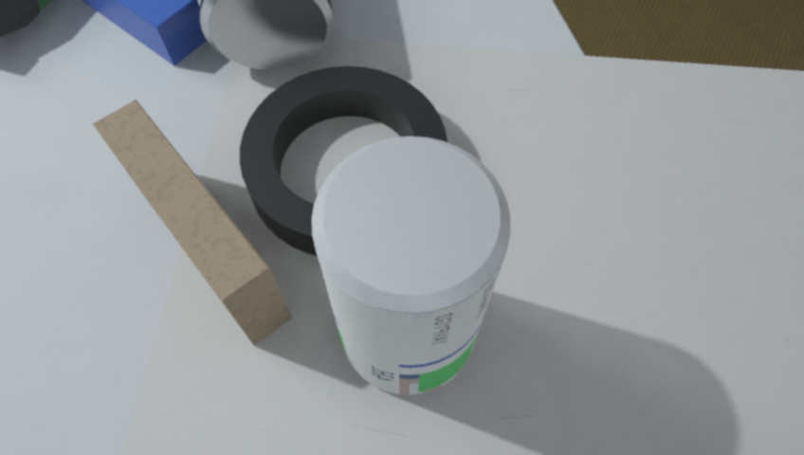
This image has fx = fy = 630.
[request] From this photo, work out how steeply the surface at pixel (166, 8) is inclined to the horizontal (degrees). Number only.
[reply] 0
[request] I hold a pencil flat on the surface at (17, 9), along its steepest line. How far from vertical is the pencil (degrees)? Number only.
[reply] 5
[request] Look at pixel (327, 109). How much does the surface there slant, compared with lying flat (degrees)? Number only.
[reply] 90
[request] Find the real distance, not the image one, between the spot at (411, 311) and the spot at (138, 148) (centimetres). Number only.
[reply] 16.8
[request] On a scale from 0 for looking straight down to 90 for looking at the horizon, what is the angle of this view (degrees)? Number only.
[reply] 27
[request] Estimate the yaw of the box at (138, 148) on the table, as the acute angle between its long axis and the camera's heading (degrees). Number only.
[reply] 40
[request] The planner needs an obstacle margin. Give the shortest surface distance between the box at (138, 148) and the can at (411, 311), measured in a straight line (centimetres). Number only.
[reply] 2.5
